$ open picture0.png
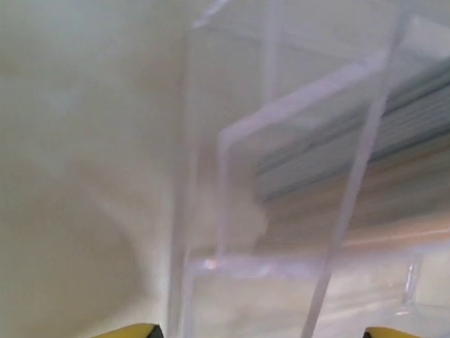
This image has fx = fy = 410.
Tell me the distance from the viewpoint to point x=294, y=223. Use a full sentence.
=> From where the picture was taken, point x=294, y=223 is about 12.5 centimeters away.
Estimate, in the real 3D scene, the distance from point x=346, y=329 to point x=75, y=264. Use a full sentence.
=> A straight line from point x=346, y=329 to point x=75, y=264 would be 10.4 centimeters long.
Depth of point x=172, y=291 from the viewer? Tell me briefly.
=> The z-distance from the camera to point x=172, y=291 is 10.8 centimeters.
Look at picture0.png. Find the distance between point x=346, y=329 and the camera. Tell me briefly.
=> The camera depth at point x=346, y=329 is 14.7 centimeters.
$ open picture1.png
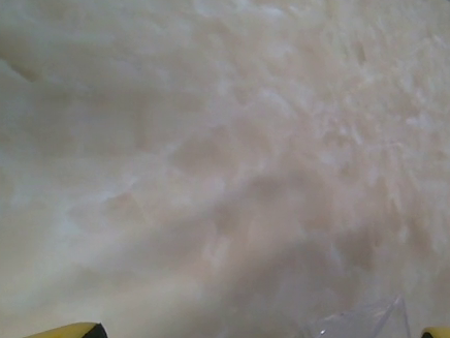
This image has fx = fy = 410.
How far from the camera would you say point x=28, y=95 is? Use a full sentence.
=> From the viewpoint of this photo, point x=28, y=95 is 14.5 centimeters away.
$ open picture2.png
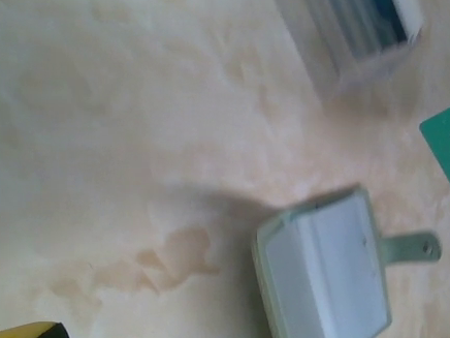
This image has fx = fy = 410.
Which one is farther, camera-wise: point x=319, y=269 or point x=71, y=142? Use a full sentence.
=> Of point x=319, y=269 and point x=71, y=142, the one farther from the camera is point x=319, y=269.
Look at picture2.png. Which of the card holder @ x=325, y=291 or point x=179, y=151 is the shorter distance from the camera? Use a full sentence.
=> Of the card holder @ x=325, y=291 and point x=179, y=151, the shallower in depth is point x=179, y=151.
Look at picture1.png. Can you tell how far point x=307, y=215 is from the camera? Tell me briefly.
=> The range from the camera to point x=307, y=215 is 21.7 centimeters.
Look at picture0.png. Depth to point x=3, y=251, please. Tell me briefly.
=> The camera's distance to point x=3, y=251 comes out to 8.7 centimeters.
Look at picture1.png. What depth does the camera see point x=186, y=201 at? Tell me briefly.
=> In camera coordinates, point x=186, y=201 has a depth of 17.3 centimeters.
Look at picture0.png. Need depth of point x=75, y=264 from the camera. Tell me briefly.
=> The z-distance from the camera to point x=75, y=264 is 9.5 centimeters.
